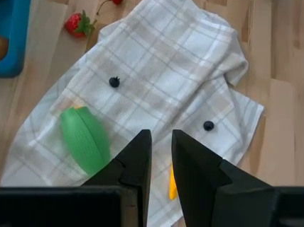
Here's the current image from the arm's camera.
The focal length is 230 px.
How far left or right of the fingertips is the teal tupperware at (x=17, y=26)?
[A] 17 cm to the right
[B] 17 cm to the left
B
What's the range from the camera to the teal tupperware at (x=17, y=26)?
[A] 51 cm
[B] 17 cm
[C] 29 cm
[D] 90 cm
C
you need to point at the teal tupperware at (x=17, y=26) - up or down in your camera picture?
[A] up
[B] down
A
